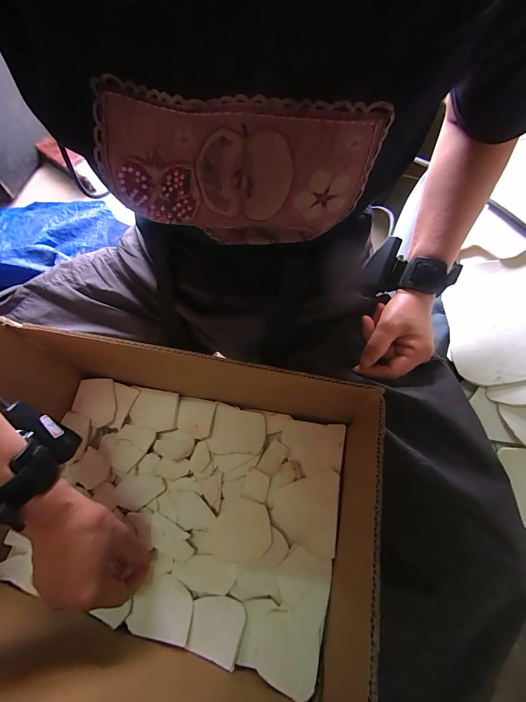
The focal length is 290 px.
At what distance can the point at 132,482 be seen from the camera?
33.4cm

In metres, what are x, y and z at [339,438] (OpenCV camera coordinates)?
(0.085, 0.097, 0.319)

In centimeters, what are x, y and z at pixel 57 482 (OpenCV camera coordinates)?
(-16.5, 10.6, 23.0)

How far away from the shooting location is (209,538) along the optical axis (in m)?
0.309

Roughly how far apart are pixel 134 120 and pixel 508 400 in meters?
0.398

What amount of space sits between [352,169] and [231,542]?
0.353 metres

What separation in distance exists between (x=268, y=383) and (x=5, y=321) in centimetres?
27.2

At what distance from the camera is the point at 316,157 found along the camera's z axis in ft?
0.557

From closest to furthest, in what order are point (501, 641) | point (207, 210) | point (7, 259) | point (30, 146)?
point (207, 210) < point (501, 641) < point (7, 259) < point (30, 146)

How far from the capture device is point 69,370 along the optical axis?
1.188ft

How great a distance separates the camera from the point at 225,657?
0.269m

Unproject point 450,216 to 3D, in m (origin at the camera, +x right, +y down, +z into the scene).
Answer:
(0.194, -0.138, 0.296)

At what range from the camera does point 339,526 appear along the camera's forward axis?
280 millimetres

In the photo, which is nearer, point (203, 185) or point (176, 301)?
point (203, 185)

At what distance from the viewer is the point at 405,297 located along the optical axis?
31.2 centimetres

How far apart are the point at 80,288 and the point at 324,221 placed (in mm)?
311

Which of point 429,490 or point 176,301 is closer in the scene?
point 429,490

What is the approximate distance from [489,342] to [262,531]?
0.327m

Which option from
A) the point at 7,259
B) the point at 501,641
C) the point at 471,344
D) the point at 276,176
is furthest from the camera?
the point at 7,259

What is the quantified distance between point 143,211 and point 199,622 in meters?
0.382

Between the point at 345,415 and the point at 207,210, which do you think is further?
the point at 345,415

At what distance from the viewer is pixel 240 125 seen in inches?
6.58

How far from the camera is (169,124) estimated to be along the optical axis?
0.521ft
